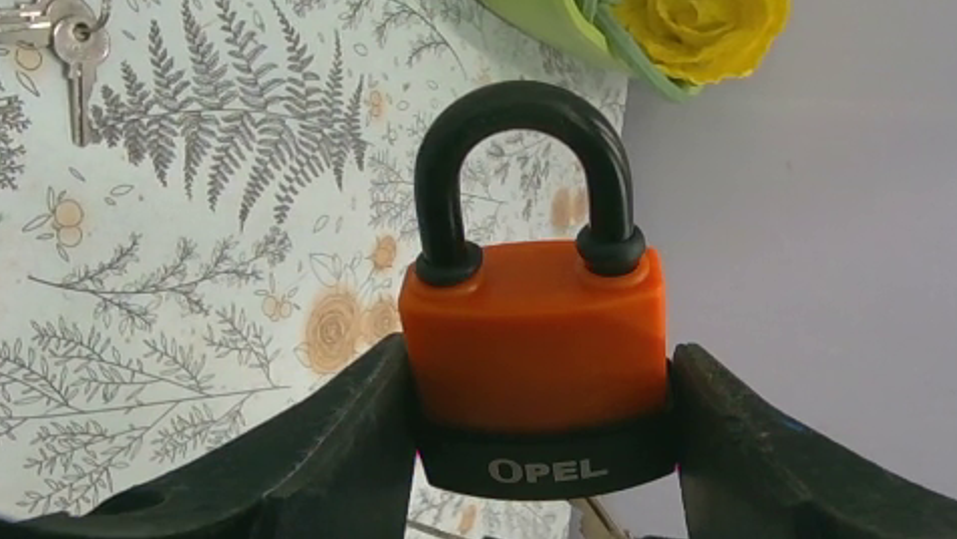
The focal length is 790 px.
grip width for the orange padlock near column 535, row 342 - 4.1 centimeters
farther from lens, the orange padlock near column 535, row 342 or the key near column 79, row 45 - The key
